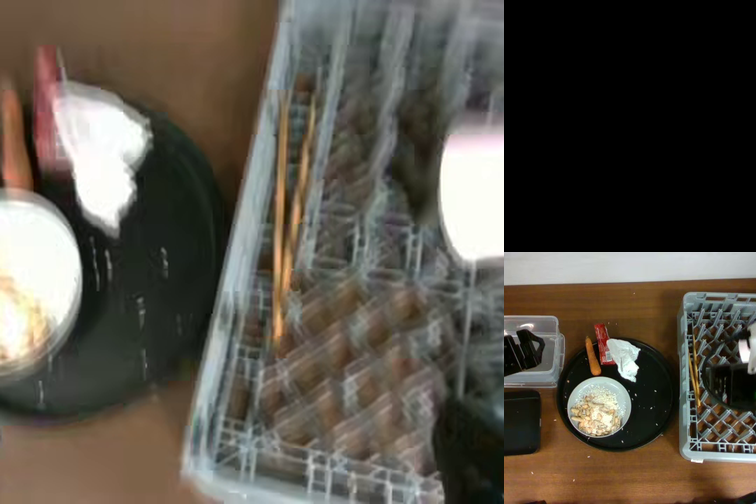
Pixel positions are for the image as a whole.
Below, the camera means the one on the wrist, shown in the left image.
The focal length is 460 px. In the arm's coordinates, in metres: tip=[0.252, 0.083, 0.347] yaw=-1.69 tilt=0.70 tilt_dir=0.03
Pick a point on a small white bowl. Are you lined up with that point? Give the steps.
Small white bowl: at (493, 189)
Going straight down, the gripper lands at: (255, 383)
Gap right in the image ≈ 0.190 m
Gap up in the image ≈ 0.148 m
Image right, in the arm's axes = (cos(yaw), sin(yaw)) = (cos(-1.69), sin(-1.69)) = (-0.119, -0.993)
Image up, in the arm's axes = (-sin(yaw), cos(yaw)) = (0.993, -0.119)
Move = gap right · image right + gap up · image up = 0.190 · (-0.119, -0.993) + 0.148 · (0.993, -0.119) = (0.124, -0.206) m
Target = tip + move = (0.252, 0.083) + (0.124, -0.206) = (0.376, -0.123) m
Distance to move = √(0.124² + (-0.206)²) = 0.240 m
Lined up (within 0.02 m)? 0.240 ≥ 0.02, so no
